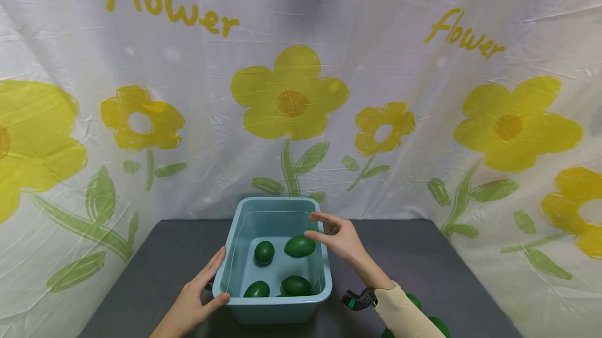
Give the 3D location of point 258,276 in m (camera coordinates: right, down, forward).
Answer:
(-0.130, 0.326, 0.619)

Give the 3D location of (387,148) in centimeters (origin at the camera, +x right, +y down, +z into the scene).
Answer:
(24.5, -7.1, 67.9)

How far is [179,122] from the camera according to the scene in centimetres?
55.2

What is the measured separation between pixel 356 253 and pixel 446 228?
0.54 meters

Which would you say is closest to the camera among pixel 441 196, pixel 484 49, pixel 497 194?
pixel 484 49

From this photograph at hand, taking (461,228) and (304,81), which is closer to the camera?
(304,81)

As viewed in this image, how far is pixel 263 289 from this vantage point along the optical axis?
55.2 centimetres

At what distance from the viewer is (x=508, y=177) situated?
582 millimetres

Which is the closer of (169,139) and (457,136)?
(169,139)

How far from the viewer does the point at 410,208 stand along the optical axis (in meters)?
0.86

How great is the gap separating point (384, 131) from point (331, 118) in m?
0.15

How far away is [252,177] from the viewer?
683 mm

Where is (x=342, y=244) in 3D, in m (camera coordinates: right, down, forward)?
(0.071, 0.165, 0.444)

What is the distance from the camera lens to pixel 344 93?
1.811ft

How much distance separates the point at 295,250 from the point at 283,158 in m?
0.28

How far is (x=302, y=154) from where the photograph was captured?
0.66m

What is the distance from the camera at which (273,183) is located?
71.6 cm

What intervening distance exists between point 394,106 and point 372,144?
0.415ft

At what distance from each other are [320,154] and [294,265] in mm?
364

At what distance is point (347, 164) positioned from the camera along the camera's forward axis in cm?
68.9

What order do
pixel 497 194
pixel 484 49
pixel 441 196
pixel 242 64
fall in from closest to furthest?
1. pixel 242 64
2. pixel 484 49
3. pixel 497 194
4. pixel 441 196

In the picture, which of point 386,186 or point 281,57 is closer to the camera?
point 281,57

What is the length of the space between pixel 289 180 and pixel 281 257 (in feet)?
0.84
